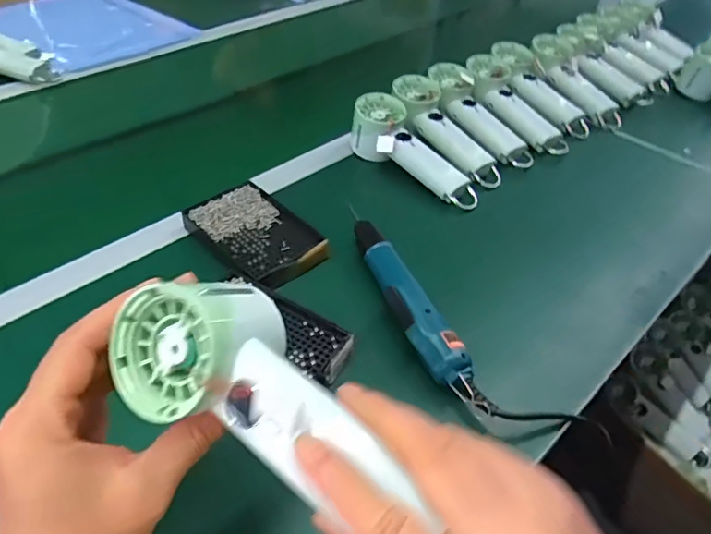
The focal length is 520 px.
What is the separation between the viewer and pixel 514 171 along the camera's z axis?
26.08 inches

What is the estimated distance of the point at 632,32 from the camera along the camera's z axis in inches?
35.72

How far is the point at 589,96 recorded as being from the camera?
77.2 cm

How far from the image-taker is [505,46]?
31.06 inches

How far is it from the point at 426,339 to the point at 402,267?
95mm

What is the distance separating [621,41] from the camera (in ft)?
2.99

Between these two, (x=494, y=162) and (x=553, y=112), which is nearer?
(x=494, y=162)

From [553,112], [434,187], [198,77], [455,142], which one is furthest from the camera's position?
[198,77]

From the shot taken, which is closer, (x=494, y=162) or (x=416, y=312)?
(x=416, y=312)

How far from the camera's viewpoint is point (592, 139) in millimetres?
720

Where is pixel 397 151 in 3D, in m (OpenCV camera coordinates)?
(0.051, -0.142, 0.633)

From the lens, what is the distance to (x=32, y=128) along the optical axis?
1253 mm

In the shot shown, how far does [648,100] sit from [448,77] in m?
0.31

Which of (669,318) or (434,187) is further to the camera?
(669,318)

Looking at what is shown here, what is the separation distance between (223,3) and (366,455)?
1.46 meters

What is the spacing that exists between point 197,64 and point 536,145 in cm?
131.5

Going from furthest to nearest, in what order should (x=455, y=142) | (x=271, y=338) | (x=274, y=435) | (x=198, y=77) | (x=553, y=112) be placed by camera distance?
(x=198, y=77) > (x=553, y=112) > (x=455, y=142) > (x=271, y=338) > (x=274, y=435)

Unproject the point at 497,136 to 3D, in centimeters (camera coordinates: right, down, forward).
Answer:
(18.9, -17.4, 68.8)

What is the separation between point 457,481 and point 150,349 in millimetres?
157

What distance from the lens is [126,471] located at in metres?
0.24

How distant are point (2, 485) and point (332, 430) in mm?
144

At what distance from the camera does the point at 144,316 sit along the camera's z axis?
0.25 m

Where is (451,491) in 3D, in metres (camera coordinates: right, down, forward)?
(0.036, 0.083, 0.191)
